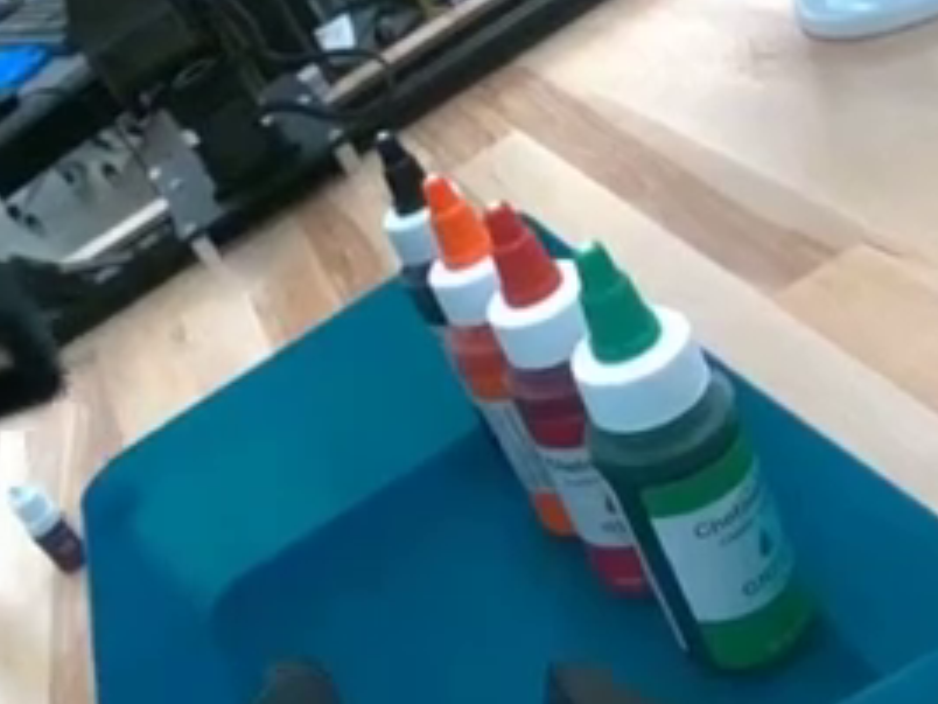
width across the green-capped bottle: 3.0 centimetres
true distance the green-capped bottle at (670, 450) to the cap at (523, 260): 6.2 centimetres
